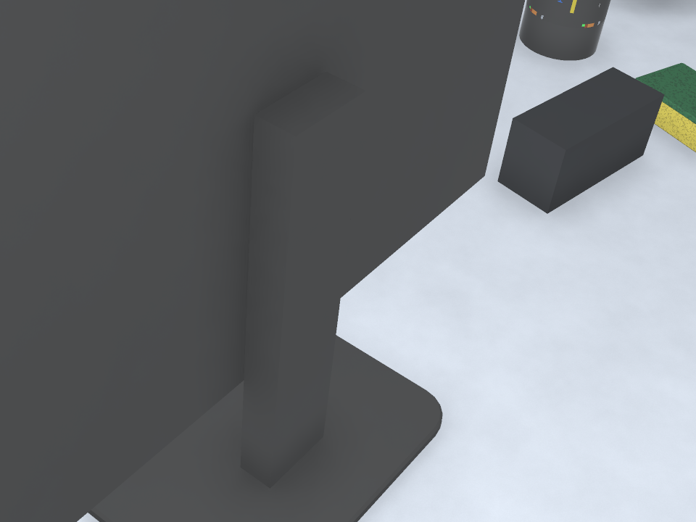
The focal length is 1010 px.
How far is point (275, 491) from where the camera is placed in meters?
0.639

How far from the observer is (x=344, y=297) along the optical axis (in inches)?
31.21

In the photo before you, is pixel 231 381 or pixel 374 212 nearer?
pixel 231 381

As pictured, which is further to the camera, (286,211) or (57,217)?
(286,211)

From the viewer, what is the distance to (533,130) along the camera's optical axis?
2.856ft

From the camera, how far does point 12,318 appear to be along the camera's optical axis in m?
0.402

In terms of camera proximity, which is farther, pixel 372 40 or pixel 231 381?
pixel 231 381

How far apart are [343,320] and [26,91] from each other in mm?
448

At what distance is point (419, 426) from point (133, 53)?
38.2cm

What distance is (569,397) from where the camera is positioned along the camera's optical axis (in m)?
0.736

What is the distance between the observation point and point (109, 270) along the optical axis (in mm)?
439

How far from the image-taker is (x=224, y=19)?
16.66 inches

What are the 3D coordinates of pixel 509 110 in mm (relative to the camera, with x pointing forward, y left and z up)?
(1020, -163, 152)

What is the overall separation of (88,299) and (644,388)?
18.26 inches

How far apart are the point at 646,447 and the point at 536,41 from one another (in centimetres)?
54.5

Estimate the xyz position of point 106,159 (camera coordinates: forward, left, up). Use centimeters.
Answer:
(40.3, 9.6, 4.0)

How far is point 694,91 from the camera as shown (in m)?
1.017
